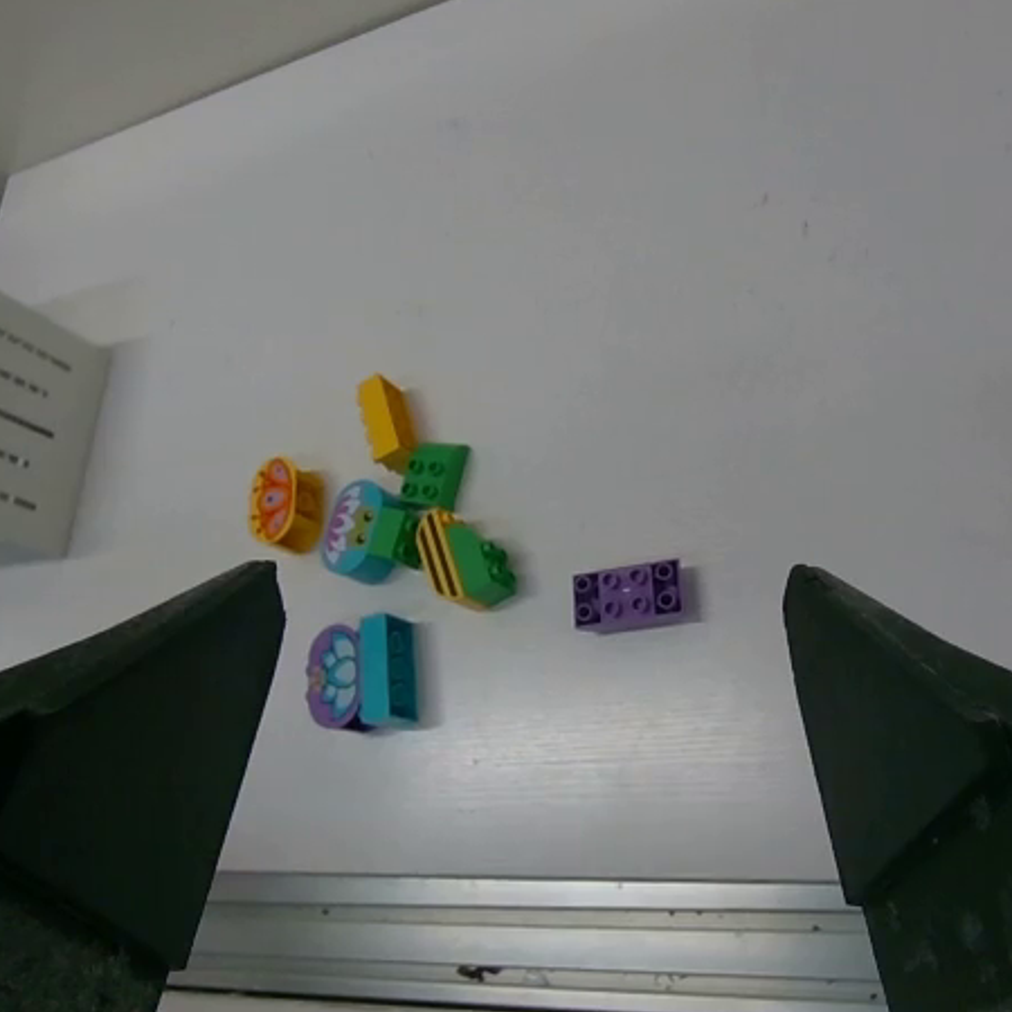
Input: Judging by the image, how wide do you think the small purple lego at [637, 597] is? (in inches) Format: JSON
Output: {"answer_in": 1.4}
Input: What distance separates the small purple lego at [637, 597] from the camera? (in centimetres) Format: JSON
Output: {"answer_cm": 48.1}
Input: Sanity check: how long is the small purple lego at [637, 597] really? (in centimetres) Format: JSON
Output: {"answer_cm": 6.2}
